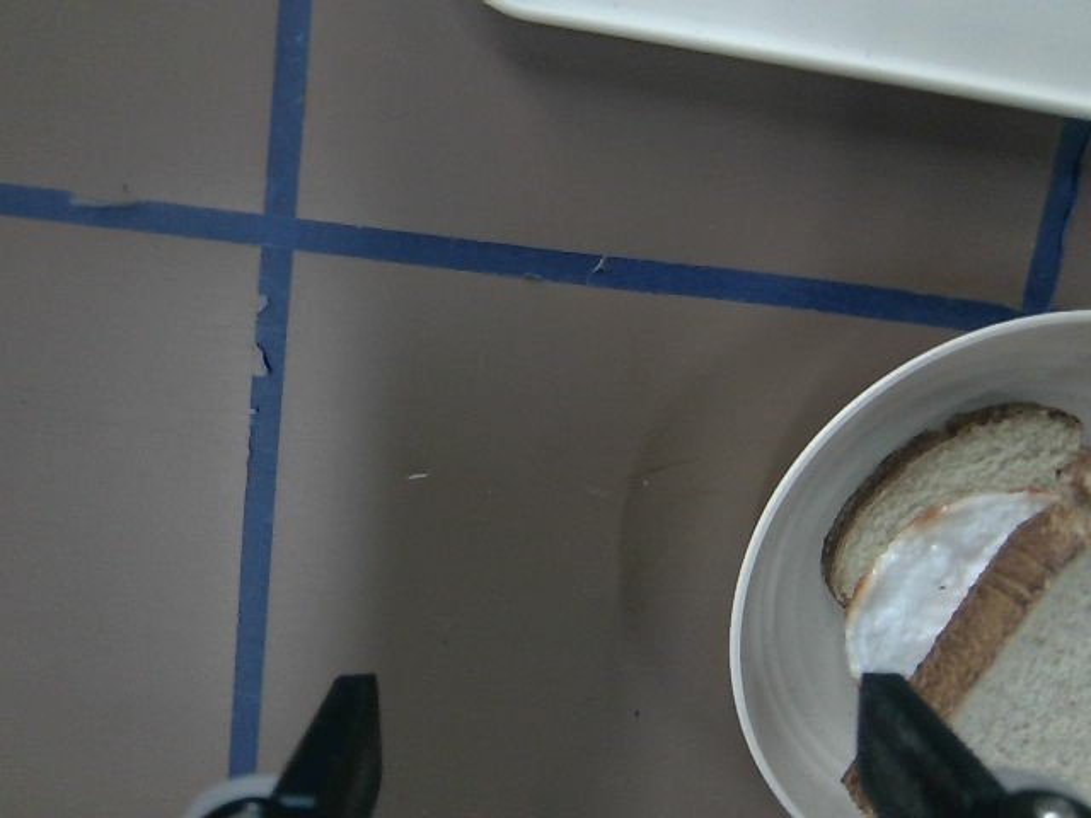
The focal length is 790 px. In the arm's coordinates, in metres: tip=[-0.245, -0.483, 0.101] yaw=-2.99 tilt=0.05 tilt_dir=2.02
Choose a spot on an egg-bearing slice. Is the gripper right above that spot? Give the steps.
Egg-bearing slice: pixel (931, 571)
Where the gripper would land: (584, 531)
Gap right in the picture ≈ 0.106 m
Gap up in the picture ≈ -0.008 m
Picture right, in the arm's axes = (cos(yaw), sin(yaw)) = (cos(-2.99), sin(-2.99)) = (-0.989, -0.151)
Picture up, in the arm's axes = (-sin(yaw), cos(yaw)) = (0.151, -0.989)
Move = gap right · picture right + gap up · picture up = 0.106 · (-0.989, -0.151) + (-0.008) · (0.151, -0.989) = (-0.106, -0.008) m
Goal = tip + move = (-0.245, -0.483) + (-0.106, -0.008) = (-0.351, -0.491) m
Length of the move = √((-0.106)² + (-0.008)²) = 0.106 m
Lined up (within 0.02 m)? 0.106 ≥ 0.02, so no
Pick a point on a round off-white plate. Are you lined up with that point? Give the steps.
Round off-white plate: pixel (776, 648)
Where the gripper would land: (584, 531)
Gap right in the picture ≈ 0.061 m
Gap up in the picture ≈ -0.036 m
Picture right, in the arm's axes = (cos(yaw), sin(yaw)) = (cos(-2.99), sin(-2.99)) = (-0.989, -0.151)
Picture up, in the arm's axes = (-sin(yaw), cos(yaw)) = (0.151, -0.989)
Move = gap right · picture right + gap up · picture up = 0.061 · (-0.989, -0.151) + (-0.036) · (0.151, -0.989) = (-0.066, 0.026) m
Goal = tip + move = (-0.245, -0.483) + (-0.066, 0.026) = (-0.311, -0.457) m
Length of the move = √((-0.066)² + 0.026²) = 0.071 m
Lined up (within 0.02 m)? 0.071 ≥ 0.02, so no
